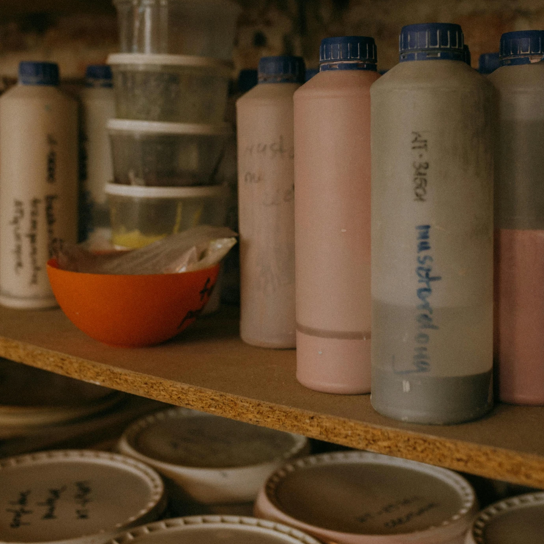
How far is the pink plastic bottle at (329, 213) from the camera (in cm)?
77.4
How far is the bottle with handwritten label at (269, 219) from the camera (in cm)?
94.0
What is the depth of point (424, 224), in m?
0.679
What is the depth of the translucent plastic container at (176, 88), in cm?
111.6
